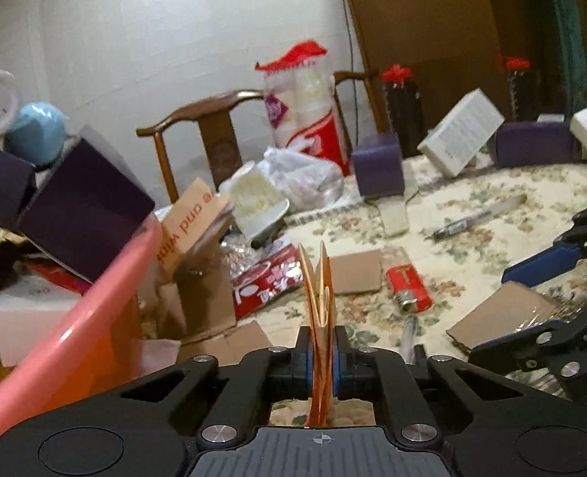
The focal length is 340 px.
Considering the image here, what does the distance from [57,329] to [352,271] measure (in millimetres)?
226

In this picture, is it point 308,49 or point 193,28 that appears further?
point 193,28

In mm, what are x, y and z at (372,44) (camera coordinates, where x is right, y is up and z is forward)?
(350, 904, 1359)

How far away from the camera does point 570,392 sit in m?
0.08

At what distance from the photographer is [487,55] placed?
77.9 cm

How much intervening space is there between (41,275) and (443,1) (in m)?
1.23

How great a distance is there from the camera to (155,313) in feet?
0.92

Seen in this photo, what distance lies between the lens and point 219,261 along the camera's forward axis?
31.4 centimetres

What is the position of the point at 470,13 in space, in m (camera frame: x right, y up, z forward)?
(0.517, 0.693, 0.759)

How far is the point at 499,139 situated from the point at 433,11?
0.85 m

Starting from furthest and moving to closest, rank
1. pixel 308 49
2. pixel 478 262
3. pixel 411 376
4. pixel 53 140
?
1. pixel 308 49
2. pixel 478 262
3. pixel 53 140
4. pixel 411 376

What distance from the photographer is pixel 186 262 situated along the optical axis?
290mm

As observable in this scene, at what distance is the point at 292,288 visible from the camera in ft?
0.92

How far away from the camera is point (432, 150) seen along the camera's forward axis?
1.347 feet

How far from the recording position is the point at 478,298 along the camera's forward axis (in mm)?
205

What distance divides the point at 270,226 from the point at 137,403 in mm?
332

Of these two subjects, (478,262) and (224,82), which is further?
(224,82)

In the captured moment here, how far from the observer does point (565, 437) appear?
41 mm

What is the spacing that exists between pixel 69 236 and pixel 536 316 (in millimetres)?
253

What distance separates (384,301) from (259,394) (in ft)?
0.57

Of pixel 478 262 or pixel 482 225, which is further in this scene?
pixel 482 225

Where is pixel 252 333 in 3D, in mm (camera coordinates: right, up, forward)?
(-29, -65, 228)

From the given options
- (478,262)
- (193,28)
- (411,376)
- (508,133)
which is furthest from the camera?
(193,28)
